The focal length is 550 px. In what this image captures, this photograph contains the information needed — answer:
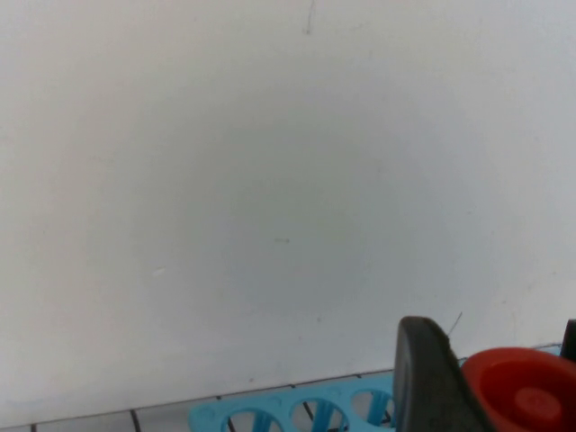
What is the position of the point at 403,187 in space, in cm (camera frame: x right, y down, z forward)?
(6.9, -2.1, 32.9)

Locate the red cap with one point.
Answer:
(522,390)

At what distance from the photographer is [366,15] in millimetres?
273

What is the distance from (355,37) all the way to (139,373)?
0.224 m

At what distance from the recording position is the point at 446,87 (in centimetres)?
30.8

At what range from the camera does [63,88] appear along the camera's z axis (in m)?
0.241

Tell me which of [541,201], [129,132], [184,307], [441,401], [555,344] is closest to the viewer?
[441,401]

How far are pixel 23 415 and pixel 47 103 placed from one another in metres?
0.181

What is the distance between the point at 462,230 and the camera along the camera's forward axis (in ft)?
1.193

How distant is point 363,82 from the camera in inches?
11.36

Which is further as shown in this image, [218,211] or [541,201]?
[541,201]

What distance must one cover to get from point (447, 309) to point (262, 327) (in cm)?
14.1

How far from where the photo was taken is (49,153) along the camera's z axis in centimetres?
25.1

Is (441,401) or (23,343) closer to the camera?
(441,401)

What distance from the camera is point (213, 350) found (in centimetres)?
33.4

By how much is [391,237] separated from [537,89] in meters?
0.124

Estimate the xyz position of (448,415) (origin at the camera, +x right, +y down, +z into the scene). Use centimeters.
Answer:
(2.2, 2.7, 7.7)

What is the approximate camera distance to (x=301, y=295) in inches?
13.33
